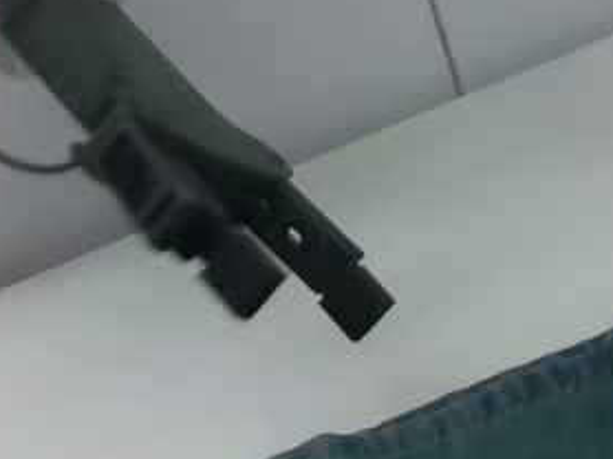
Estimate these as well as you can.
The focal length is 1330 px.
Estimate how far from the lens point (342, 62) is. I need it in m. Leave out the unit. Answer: 0.869
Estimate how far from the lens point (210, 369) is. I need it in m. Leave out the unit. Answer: 0.637
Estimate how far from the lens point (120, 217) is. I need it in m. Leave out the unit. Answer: 0.860
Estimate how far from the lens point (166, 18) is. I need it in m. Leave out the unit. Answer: 0.829
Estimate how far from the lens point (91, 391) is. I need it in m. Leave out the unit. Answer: 0.662
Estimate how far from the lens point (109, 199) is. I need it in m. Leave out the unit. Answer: 0.855
